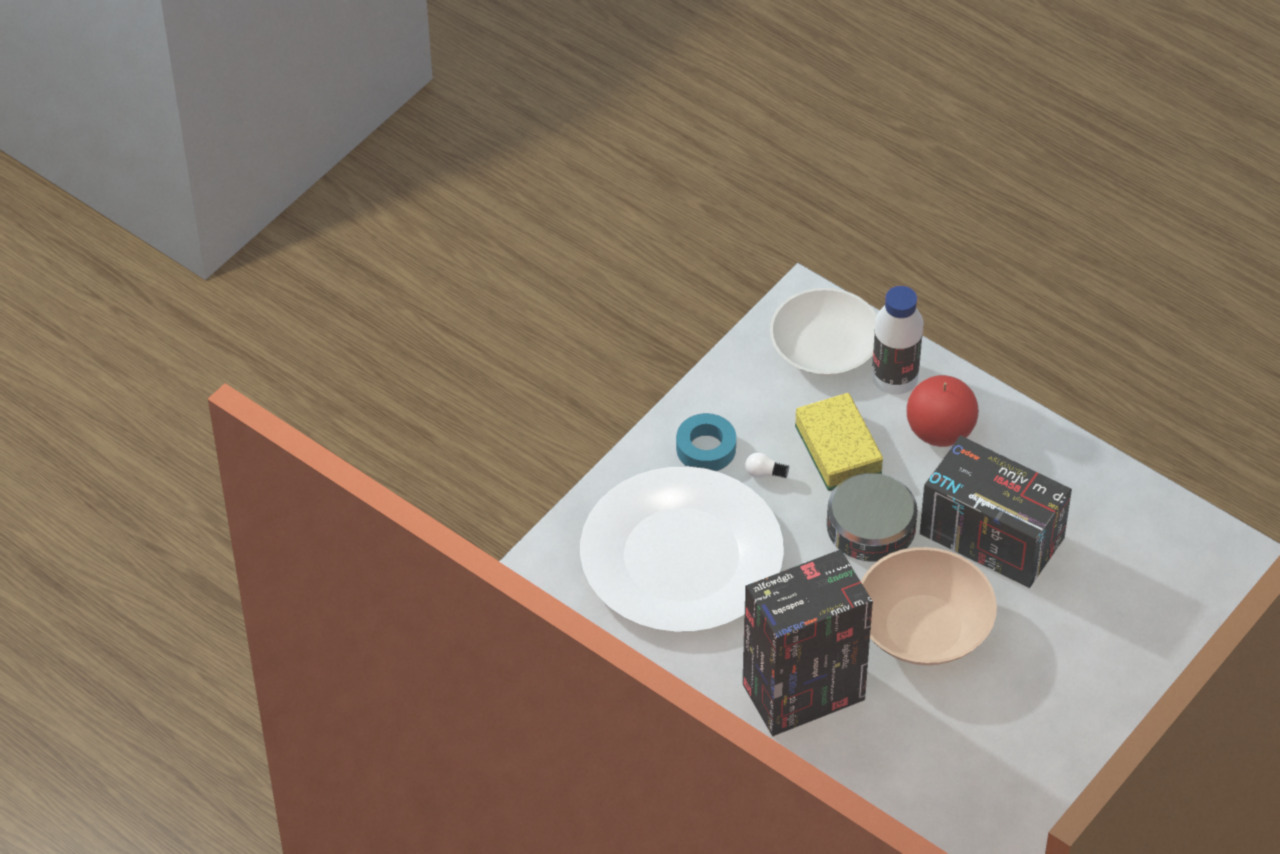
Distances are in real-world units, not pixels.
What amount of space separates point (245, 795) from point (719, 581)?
3.595ft

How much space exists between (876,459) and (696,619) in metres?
0.246

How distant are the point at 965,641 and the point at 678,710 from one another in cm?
73.3

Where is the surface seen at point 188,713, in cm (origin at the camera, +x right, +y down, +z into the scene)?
(-54.8, 34.8, 429.4)

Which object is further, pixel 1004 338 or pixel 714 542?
pixel 1004 338

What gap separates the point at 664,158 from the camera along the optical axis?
190.85 inches

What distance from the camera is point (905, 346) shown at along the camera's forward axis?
11.161 feet

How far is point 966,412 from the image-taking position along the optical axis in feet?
11.083

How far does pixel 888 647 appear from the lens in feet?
10.691

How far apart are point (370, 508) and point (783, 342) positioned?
872mm

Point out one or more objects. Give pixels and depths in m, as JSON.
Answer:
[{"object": "bottle", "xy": [897, 342], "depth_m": 3.396}]

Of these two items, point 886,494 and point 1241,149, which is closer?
point 886,494

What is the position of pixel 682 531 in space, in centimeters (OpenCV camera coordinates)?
(4.0, 9.9, 335.4)

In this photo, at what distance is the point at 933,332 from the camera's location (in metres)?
4.655

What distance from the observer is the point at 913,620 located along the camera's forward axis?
10.792 feet

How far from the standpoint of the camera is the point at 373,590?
2.794 metres

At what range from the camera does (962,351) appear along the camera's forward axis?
4635mm

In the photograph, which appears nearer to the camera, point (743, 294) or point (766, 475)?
point (766, 475)
